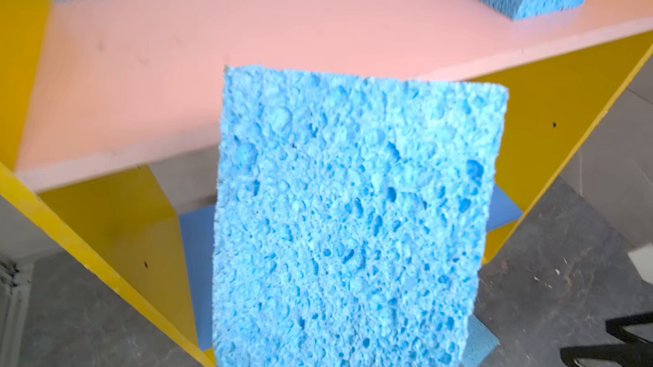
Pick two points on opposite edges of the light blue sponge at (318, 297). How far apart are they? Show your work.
True size ≈ 6.5 cm
Edge pixels: (213, 290), (471, 309)
Size in pixels = sqrt((471 - 213)^2 + (309 - 290)^2) = 259 px
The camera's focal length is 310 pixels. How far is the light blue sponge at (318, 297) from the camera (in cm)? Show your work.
Distance from the camera = focal length * true size / size in pixels = 310 * 6.5 / 259 = 7.8 cm
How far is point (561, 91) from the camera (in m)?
0.372
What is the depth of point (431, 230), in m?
0.073
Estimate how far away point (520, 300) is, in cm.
55.2
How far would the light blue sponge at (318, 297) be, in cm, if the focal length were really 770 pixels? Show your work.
Distance from the camera = focal length * true size / size in pixels = 770 * 6.5 / 259 = 19.3 cm
